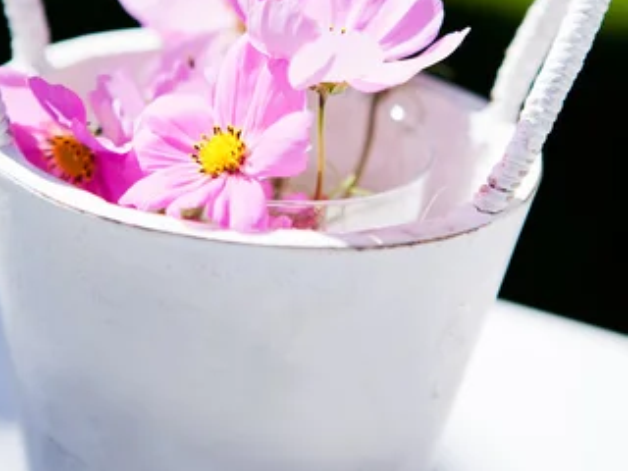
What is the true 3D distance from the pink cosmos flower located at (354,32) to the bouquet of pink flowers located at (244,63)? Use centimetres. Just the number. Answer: 3.3
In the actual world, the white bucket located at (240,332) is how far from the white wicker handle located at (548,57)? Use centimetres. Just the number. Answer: 11.8
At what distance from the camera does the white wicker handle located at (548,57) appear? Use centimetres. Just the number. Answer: 75.1
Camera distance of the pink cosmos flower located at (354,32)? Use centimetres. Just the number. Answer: 75.2
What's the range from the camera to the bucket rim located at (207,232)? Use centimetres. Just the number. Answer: 74.0
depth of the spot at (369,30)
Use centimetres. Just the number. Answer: 75.7
